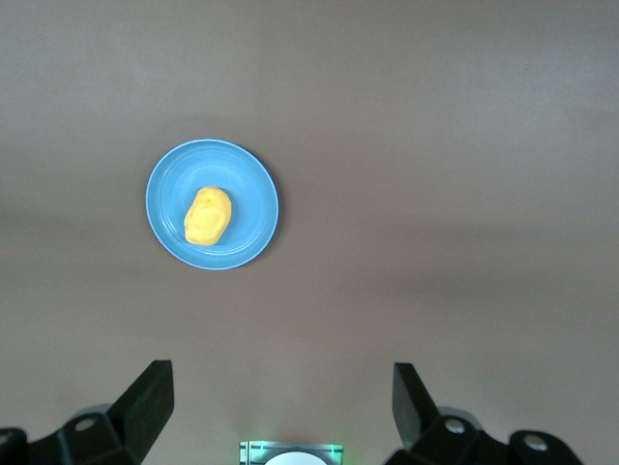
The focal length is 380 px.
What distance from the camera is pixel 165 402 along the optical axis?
142 millimetres

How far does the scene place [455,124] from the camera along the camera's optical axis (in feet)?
1.815

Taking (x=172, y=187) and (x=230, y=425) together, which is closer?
(x=172, y=187)

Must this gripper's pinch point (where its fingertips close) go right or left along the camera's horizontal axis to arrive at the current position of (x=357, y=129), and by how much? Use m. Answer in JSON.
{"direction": "right", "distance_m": 0.078}

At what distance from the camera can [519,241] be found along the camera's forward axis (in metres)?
0.599

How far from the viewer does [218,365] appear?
2.162 ft

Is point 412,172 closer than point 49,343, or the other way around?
point 412,172

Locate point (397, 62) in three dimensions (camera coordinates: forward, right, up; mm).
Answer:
(531, 121, 244)

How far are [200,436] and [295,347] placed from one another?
263mm

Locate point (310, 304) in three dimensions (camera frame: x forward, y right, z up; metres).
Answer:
(0.628, -0.002, -0.118)

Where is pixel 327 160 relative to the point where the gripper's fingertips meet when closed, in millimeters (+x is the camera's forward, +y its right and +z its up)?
(403, 34, 171)

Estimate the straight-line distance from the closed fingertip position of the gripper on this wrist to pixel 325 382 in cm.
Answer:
54.5

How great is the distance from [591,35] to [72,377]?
994mm

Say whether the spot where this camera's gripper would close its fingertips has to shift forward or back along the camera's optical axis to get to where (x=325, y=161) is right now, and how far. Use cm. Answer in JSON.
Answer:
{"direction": "forward", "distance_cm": 40.4}

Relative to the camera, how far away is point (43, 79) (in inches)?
21.21

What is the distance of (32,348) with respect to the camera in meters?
0.651

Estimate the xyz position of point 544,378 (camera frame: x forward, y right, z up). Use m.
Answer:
(0.662, 0.415, -0.258)

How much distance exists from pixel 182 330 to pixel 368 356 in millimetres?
325

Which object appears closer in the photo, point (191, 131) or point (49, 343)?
point (191, 131)

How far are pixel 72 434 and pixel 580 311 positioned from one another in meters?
0.747

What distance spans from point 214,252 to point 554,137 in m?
0.550

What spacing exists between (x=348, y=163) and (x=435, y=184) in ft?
0.455

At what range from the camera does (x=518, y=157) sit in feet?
1.854

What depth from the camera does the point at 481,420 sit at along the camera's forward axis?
68.6 centimetres

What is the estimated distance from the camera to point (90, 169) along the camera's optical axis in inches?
22.51
